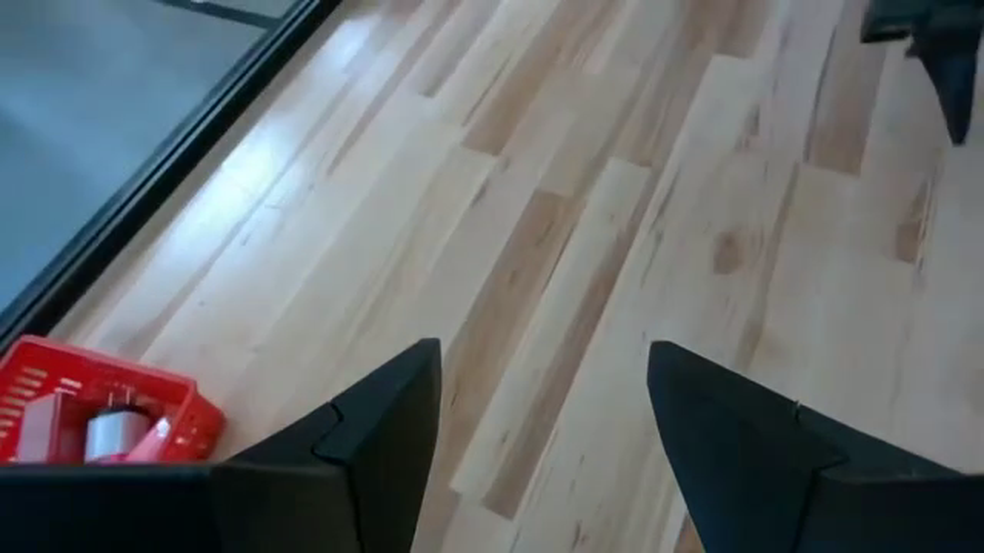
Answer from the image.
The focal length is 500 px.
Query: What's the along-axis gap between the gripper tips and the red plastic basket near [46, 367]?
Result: Estimated 20.7 cm.
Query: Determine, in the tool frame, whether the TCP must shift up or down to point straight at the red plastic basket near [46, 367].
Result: Shift down.
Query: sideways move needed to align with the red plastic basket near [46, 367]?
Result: Probably 32.6 cm left.
